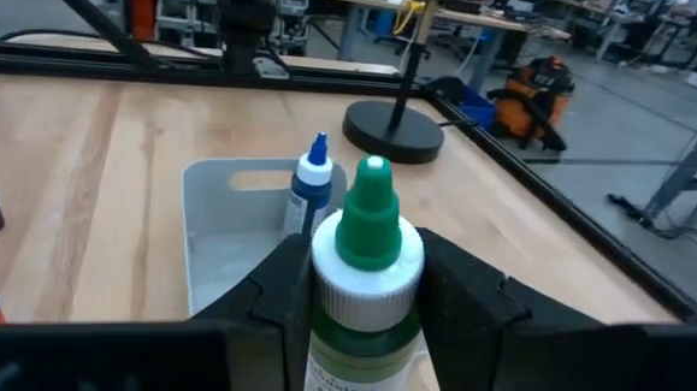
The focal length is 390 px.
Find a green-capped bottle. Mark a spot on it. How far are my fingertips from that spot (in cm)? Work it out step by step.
Where the fingertips would meet: pixel (362, 243), depth ~ 10.9 cm
Green-capped bottle: pixel (366, 237), depth ~ 8.4 cm
Forward = object depth - fingertip depth = 8.4 - 10.9 = -2.5 cm
Right of the fingertips ~ -0.1 cm
Down from the fingertips ~ -0.5 cm
Total distance = sqrt(forward**2 + right**2 + down**2) = sqrt((-2.5)**2 + (-0.1)**2 + (-0.5)**2) = 2.6 cm
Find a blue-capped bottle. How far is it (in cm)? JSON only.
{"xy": [312, 187], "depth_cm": 31.2}
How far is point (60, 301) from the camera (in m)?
0.278
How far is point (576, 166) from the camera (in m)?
2.727
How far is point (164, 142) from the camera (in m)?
0.471
